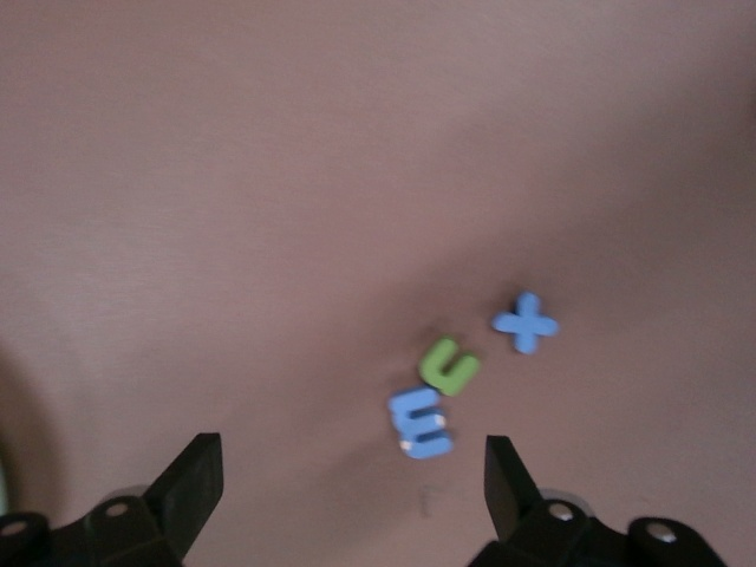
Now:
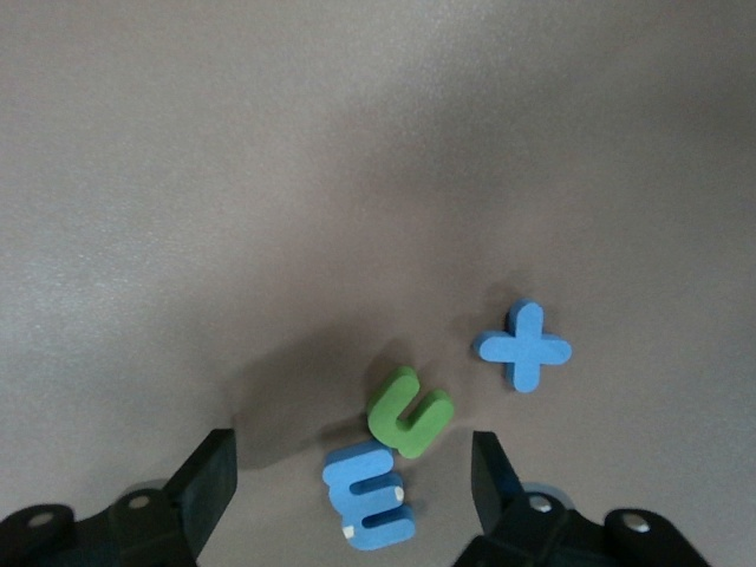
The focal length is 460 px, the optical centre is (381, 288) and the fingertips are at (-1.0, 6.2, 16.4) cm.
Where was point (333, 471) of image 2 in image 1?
[395, 402]
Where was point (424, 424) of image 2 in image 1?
[459, 373]
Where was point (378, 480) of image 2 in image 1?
[426, 410]
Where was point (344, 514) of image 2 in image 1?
[403, 432]
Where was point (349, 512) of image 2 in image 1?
[406, 430]
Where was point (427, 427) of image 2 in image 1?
[461, 375]
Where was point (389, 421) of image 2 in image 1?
[434, 370]
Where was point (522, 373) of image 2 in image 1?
[524, 340]
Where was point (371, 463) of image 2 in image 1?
[421, 398]
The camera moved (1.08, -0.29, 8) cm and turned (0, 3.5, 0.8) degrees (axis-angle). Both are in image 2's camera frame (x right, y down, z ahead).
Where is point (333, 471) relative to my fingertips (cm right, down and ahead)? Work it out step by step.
In image 1: (395, 402)
Lens distortion: small
Corrected for the turn = (395, 402) rotated by (0, -3.5, -0.8) degrees = (368, 402)
Shift in y = 402 - 471 = -69 px
Pixels from centre = 402 - 288 = 114 px
Depth = (focal length * move down - pixels from centre * move ahead) / shift = (460 * (-0.29) - 114 * 8) / (-69) = (-133.4 - 912) / (-69) = -1045.4 / (-69) = 15.2 cm
Right of the camera = (x - centre x) * depth / focal length = (333 - 381) * 15.2 / 460 = -1.6 cm
Down from the camera = (y - centre y) * depth / focal length = (471 - 288) * 15.2 / 460 = 6.0 cm
Offset = (right, down, depth) - fingertips = (-1.6, 6.0, 15.2) - (-1.0, 6.2, 16.4) = (-0.6, -0.2, -1.2) cm
Between the fingers? yes
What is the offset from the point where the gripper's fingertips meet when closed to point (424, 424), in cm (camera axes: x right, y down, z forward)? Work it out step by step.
In image 1: (459, 373)
Lens distortion: small
Corrected for the turn = (459, 373) rotated by (0, -3.5, -0.8) degrees = (432, 371)
Shift in y = 371 - 424 = -53 px
Pixels from centre = 371 - 288 = 83 px
Depth = (focal length * move down - pixels from centre * move ahead) / shift = (460 * (-0.29) - 83 * 8) / (-53) = (-133.4 - 664) / (-53) = -797.4 / (-53) = 15.0 cm
Right of the camera = (x - centre x) * depth / focal length = (424 - 381) * 15.0 / 460 = 1.4 cm
Down from the camera = (y - centre y) * depth / focal length = (424 - 288) * 15.0 / 460 = 4.4 cm
Offset = (right, down, depth) - fingertips = (1.4, 4.4, 15.0) - (-1.0, 6.2, 16.4) = (2.4, -1.8, -1.4) cm
Between the fingers? no
